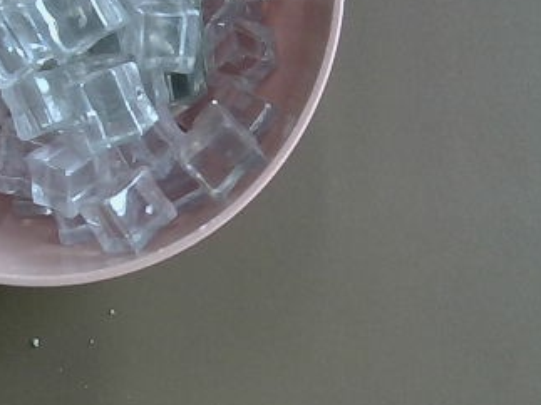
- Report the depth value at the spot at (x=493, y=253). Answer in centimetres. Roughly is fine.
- 36 cm
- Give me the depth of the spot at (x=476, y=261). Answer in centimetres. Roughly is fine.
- 36 cm
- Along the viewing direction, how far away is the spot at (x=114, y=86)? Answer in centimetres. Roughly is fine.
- 26 cm
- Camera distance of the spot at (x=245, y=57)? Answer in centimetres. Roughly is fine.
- 31 cm
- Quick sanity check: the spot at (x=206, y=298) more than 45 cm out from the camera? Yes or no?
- No
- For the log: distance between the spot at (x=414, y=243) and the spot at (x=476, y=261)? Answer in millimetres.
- 28 mm
